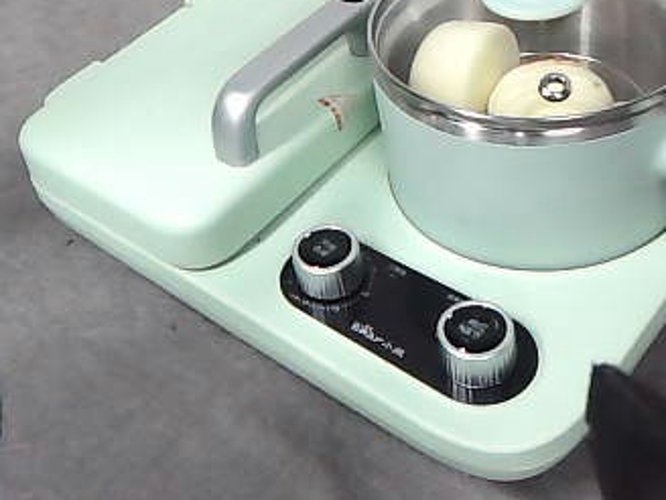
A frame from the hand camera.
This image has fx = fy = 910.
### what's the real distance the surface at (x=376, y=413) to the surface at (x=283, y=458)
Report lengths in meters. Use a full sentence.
distance from the surface at (x=376, y=413) to the surface at (x=283, y=458) is roughly 0.063 m

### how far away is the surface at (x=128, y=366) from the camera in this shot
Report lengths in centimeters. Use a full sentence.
The range from the camera to the surface at (x=128, y=366) is 50.2 cm.

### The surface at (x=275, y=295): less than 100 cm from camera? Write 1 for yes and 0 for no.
1

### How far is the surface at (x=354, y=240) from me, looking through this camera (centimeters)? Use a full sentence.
The camera sees the surface at (x=354, y=240) at a depth of 44.2 cm.

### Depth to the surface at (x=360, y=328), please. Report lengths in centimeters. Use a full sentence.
The surface at (x=360, y=328) lies at roughly 42.8 cm from the camera.

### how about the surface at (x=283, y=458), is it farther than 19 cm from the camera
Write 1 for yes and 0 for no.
1

